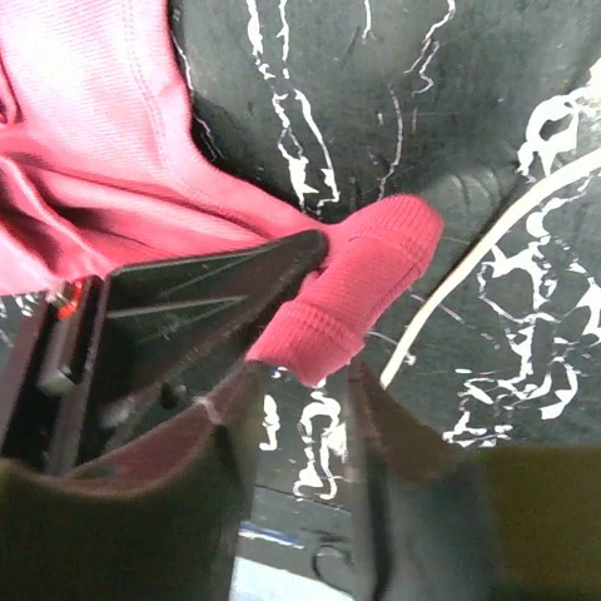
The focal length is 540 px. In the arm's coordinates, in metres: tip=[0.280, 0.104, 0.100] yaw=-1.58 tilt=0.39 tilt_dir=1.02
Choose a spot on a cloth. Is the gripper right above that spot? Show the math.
Cloth: at (6, 174)
Spot straight below the gripper: (380, 221)
Gap right in the image ≈ -0.174 m
Gap up in the image ≈ -0.001 m
Image right, in the arm's axes = (cos(yaw), sin(yaw)) = (cos(-1.58), sin(-1.58)) = (-0.009, -1.000)
Image up, in the arm's axes = (-sin(yaw), cos(yaw)) = (1.000, -0.009)
Move = gap right × image right + gap up × image up = -0.174 × (-0.009, -1.000) + (-0.001) × (1.000, -0.009) = (0.001, 0.174) m
New position = tip + move = (0.280, 0.104) + (0.001, 0.174) = (0.281, 0.278) m
Length of the move = √(0.001² + 0.174²) = 0.174 m
Lined up (within 0.02 m)? 0.174 ≥ 0.02, so no
